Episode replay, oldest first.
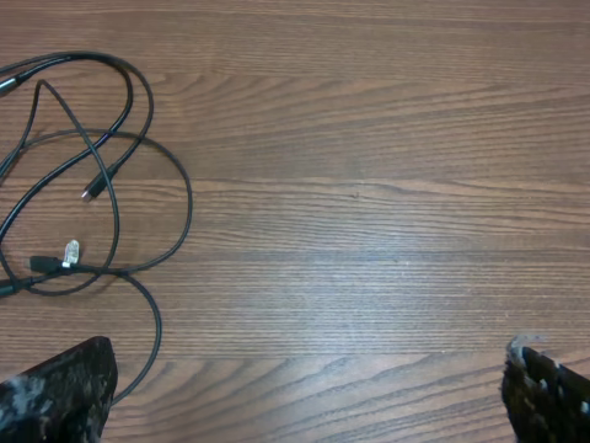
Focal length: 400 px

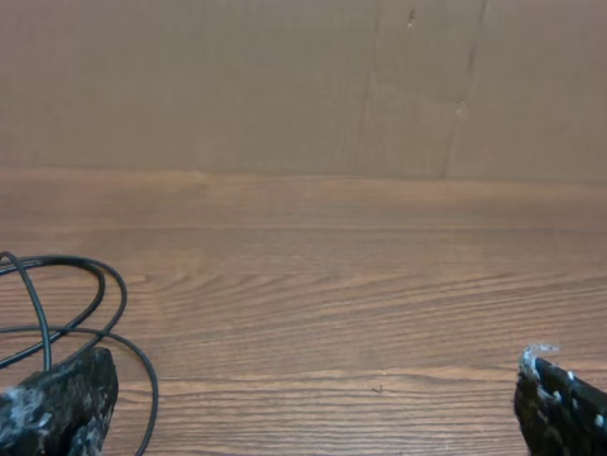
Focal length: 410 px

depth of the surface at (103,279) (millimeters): 377
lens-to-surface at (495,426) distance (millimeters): 271
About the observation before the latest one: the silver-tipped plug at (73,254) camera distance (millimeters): 338
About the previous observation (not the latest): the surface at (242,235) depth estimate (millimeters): 361
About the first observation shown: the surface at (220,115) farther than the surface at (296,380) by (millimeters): 86
